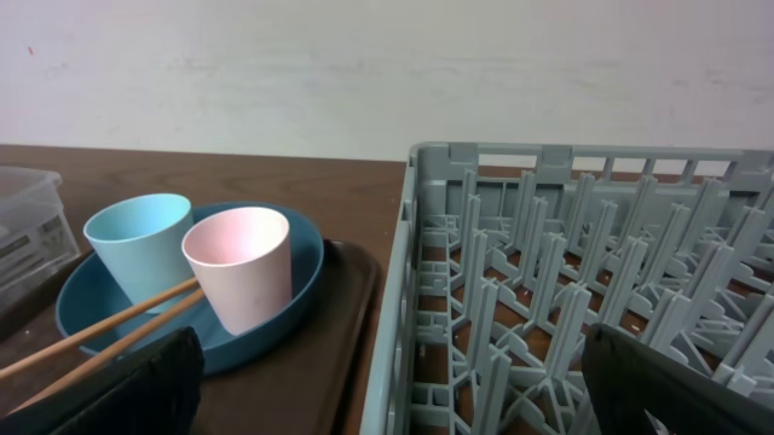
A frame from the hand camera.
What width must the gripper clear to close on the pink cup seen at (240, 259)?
6.7 centimeters

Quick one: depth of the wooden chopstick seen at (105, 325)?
25.5 centimeters

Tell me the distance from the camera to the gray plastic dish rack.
36.9 centimeters

